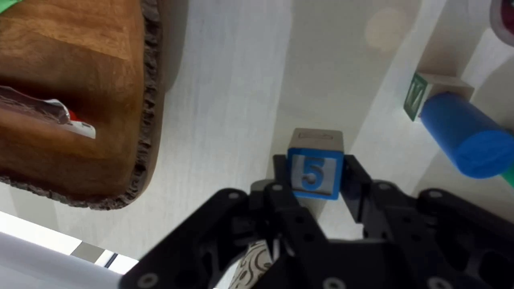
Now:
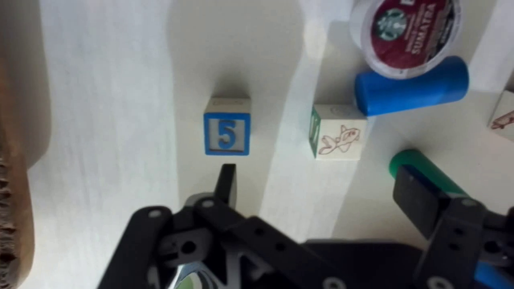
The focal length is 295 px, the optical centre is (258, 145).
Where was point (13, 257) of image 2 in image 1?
[144, 169]
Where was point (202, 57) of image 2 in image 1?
[322, 16]
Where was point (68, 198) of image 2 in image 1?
[178, 132]
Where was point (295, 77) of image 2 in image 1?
[405, 43]
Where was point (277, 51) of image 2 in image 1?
[393, 17]
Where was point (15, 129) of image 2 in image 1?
[166, 61]
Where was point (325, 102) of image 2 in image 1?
[430, 72]
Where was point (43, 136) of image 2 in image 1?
[170, 75]
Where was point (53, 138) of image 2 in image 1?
[178, 78]
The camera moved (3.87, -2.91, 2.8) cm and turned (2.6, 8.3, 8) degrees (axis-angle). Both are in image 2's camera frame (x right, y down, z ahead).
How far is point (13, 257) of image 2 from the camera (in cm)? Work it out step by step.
Same point in image 1: (144, 169)
Lens distortion: small
Corrected for the turn = (144, 169) rotated by (-2.6, -8.3, -8) degrees = (97, 205)
Disparity in x = 97 - 13 = 84 px
Pixels from centre = 97 - 258 = -161 px
Depth = (focal length · move right - pixels from centre · move ahead) / disparity = (295 · 3.87 - (-161) · 2.8) / 84 = (1141.65 - (-450.8)) / 84 = 1592.45 / 84 = 19.0 cm
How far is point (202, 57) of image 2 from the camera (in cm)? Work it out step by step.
Same point in image 1: (322, 16)
Lens distortion: small
Corrected for the turn = (322, 16) rotated by (-2.6, -8.3, -8) degrees = (261, 29)
Disparity in x = 261 - 202 = 59 px
Pixels from centre = 261 - 258 = 3 px
Depth = (focal length · move right - pixels from centre · move ahead) / disparity = (295 · 3.87 - 3 · 2.8) / 59 = (1141.65 - 8.4) / 59 = 1133.25 / 59 = 19.2 cm
